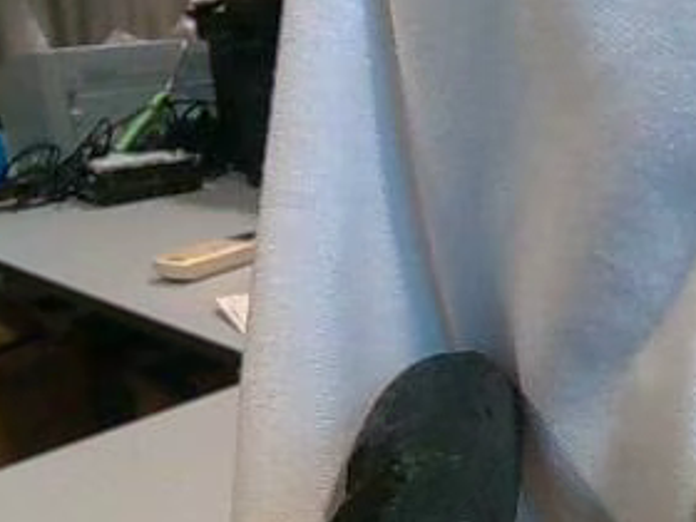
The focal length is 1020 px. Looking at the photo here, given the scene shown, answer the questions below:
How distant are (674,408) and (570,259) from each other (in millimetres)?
16

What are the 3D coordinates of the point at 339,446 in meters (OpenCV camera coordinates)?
(-0.001, 0.018, 0.098)

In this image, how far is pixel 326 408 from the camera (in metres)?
0.100

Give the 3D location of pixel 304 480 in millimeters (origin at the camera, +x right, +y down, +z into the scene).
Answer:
(-4, 22, 99)

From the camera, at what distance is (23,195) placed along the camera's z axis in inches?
51.31

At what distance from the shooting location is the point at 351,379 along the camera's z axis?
10.1 cm

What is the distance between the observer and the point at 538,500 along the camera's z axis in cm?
8.7

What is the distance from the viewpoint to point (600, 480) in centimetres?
8.2

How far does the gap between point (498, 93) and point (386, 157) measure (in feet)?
0.056

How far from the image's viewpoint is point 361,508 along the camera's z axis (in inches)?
2.69

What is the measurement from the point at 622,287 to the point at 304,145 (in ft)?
0.131

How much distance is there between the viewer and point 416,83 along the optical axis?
10.0 cm

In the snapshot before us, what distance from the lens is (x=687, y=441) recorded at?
77mm

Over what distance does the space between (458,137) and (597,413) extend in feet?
0.100

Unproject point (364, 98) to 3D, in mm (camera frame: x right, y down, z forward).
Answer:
(2, -17, 106)

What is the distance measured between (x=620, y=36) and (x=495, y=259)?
0.079 ft

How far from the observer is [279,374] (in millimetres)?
103
